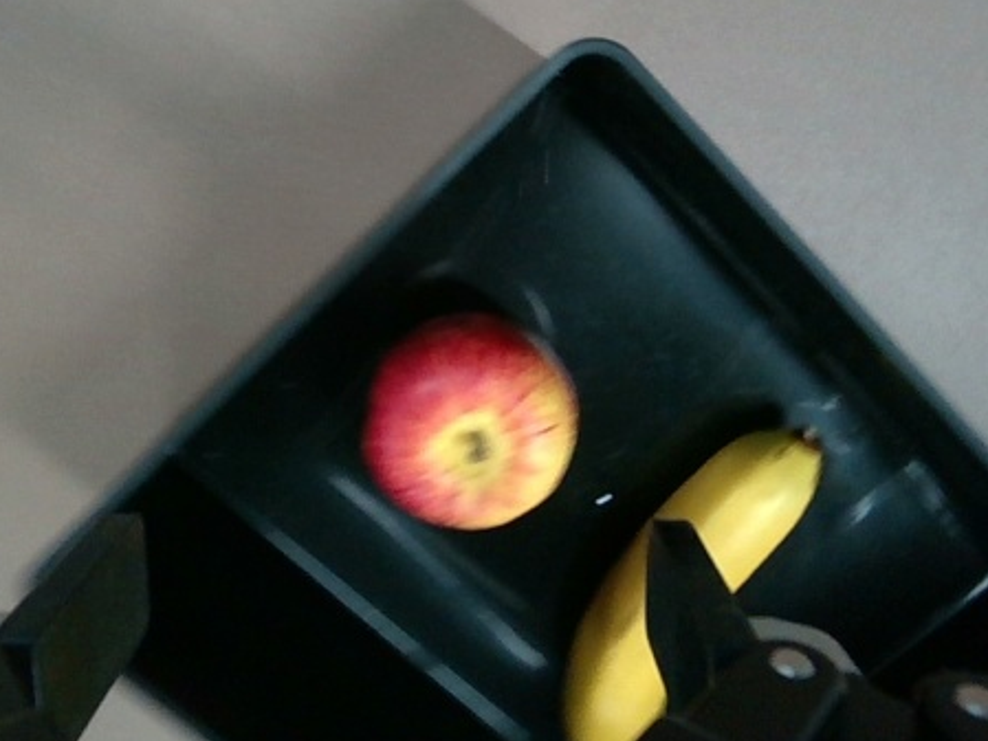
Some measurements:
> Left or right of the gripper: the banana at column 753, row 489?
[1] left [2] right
[2] right
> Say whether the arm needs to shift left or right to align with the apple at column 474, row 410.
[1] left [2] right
[2] right
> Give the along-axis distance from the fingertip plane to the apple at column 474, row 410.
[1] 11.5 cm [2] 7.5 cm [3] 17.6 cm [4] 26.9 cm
[1] 11.5 cm
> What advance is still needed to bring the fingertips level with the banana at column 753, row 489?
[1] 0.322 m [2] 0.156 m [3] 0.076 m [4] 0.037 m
[2] 0.156 m
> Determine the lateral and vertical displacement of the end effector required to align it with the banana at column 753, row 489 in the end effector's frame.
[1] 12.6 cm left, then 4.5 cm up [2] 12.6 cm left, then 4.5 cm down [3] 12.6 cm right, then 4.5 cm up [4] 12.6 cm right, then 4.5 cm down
[4] 12.6 cm right, then 4.5 cm down
